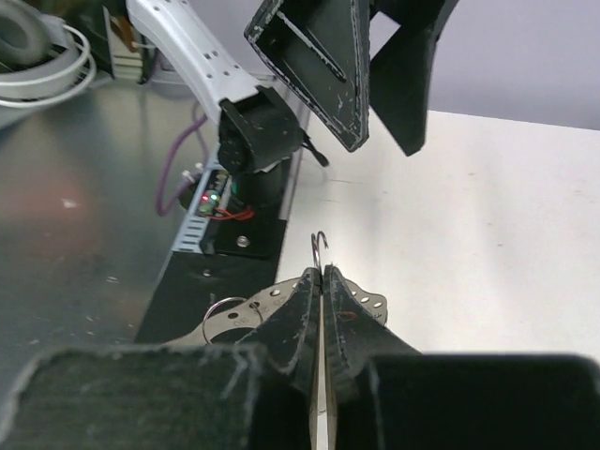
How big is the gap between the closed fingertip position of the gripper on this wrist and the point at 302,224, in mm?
361

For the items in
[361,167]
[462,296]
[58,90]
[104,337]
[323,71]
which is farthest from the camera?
[58,90]

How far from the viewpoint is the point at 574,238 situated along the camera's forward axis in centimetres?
50.6

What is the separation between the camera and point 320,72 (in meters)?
0.216

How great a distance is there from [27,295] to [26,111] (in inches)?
12.61

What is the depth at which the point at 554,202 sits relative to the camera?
54.9 cm

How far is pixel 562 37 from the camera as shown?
61.4 cm

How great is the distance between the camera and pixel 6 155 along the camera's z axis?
583mm

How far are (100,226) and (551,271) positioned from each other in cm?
55.0

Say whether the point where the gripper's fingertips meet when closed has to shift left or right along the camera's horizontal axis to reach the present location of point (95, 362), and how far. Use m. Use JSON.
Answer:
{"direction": "left", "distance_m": 0.025}

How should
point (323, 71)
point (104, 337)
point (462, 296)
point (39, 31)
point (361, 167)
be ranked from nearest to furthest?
point (323, 71)
point (104, 337)
point (462, 296)
point (361, 167)
point (39, 31)

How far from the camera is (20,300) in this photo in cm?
43.6

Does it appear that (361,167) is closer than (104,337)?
No

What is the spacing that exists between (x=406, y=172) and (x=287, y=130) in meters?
0.226

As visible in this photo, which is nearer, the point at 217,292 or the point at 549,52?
the point at 217,292

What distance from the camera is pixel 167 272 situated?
457mm

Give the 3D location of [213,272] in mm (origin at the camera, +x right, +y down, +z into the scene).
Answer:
(-96, 53, 459)

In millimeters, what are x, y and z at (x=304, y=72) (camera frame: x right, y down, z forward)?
(3, -83, 222)

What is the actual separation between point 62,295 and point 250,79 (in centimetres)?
30.8

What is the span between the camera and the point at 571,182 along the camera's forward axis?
580 millimetres

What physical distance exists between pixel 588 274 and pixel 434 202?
20.5 cm

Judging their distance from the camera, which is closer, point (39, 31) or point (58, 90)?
point (58, 90)

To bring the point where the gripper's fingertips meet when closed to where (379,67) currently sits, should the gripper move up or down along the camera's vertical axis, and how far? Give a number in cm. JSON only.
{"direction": "up", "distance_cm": 13.5}

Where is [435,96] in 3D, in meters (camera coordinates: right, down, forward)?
(0.249, -0.237, 0.728)

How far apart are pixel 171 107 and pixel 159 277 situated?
337 mm

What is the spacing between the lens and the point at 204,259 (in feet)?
1.544

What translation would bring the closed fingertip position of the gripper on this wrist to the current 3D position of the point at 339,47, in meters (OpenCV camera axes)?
(0.012, -0.110, 0.057)
